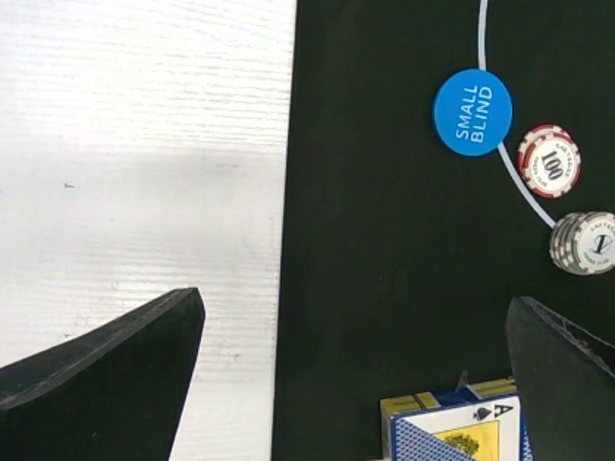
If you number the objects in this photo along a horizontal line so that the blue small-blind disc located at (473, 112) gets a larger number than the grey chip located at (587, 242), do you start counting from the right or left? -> right
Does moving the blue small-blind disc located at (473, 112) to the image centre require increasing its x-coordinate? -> no
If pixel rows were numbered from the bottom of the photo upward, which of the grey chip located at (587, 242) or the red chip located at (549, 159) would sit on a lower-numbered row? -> the grey chip
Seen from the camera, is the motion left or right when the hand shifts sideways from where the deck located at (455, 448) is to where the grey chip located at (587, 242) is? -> right
